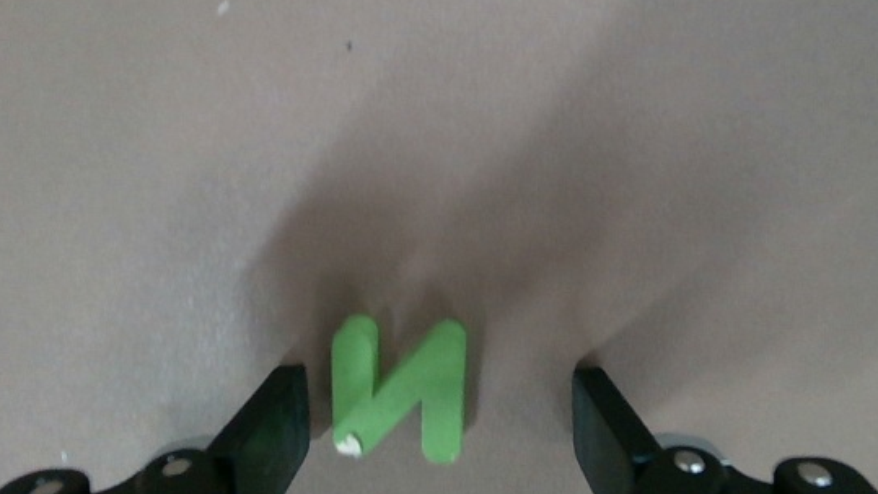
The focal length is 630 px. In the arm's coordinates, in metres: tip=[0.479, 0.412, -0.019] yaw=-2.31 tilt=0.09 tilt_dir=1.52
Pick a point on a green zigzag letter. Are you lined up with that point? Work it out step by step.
Green zigzag letter: pixel (430, 379)
Where the gripper would land: (441, 383)
Error right in the picture ≈ 0.001 m
Error up in the picture ≈ 0.014 m
Picture right, in the arm's axes = (cos(yaw), sin(yaw)) = (cos(-2.31), sin(-2.31)) = (-0.674, -0.739)
Picture up, in the arm's axes = (-sin(yaw), cos(yaw)) = (0.739, -0.674)
Move = error right * picture right + error up * picture up = 0.001 * (-0.674, -0.739) + 0.014 * (0.739, -0.674) = (0.010, -0.010) m
Target = tip + move = (0.479, 0.412) + (0.010, -0.010) = (0.489, 0.402) m
Length of the move = sqrt(0.010^2 + (-0.010)^2) = 0.014 m
Lined up (within 0.02 m)? 0.014 < 0.02, so yes
